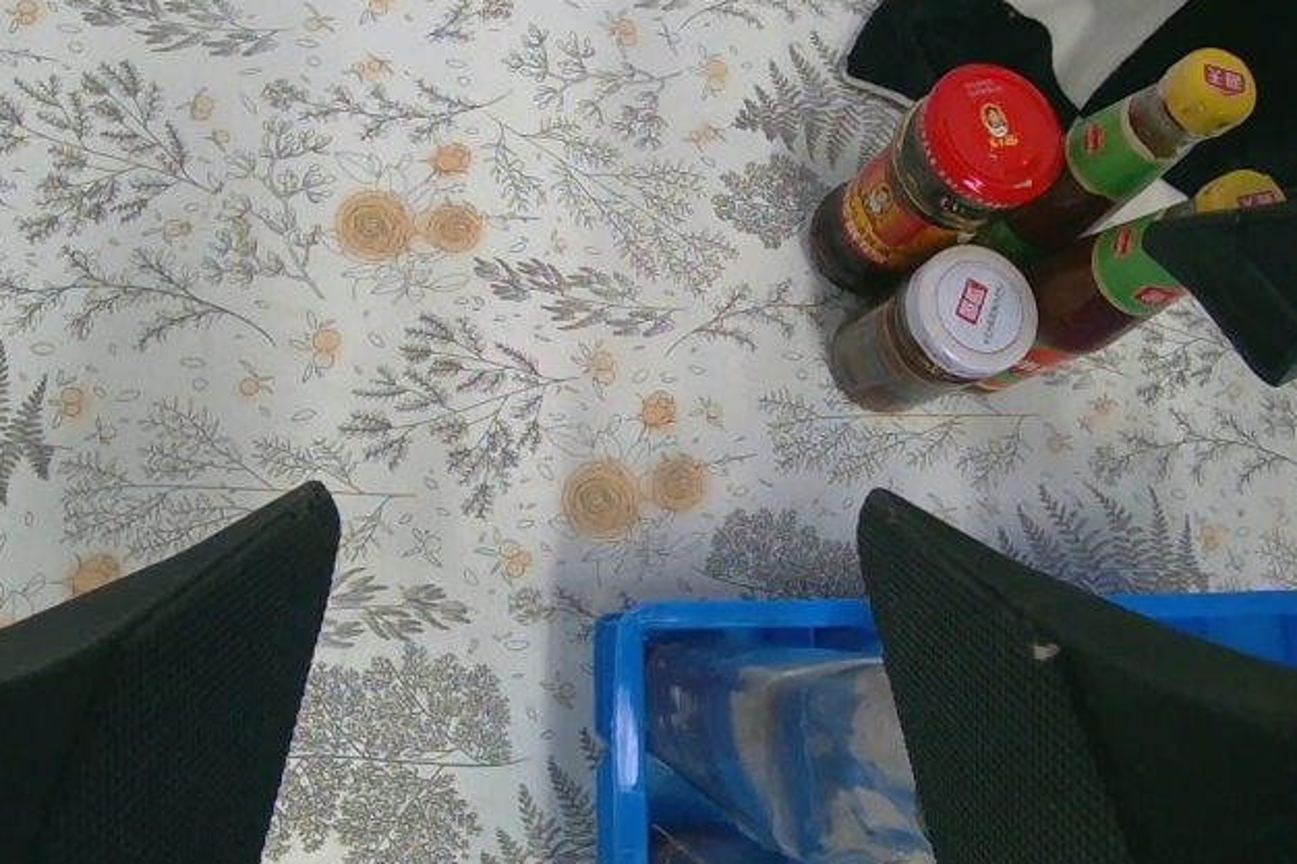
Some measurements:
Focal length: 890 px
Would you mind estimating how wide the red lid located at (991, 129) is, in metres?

~0.065 metres

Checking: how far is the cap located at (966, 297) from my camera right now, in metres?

~0.405 metres

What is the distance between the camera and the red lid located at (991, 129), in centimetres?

~38.0 centimetres

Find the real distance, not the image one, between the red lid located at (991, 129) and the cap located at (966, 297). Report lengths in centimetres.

~7.4 centimetres

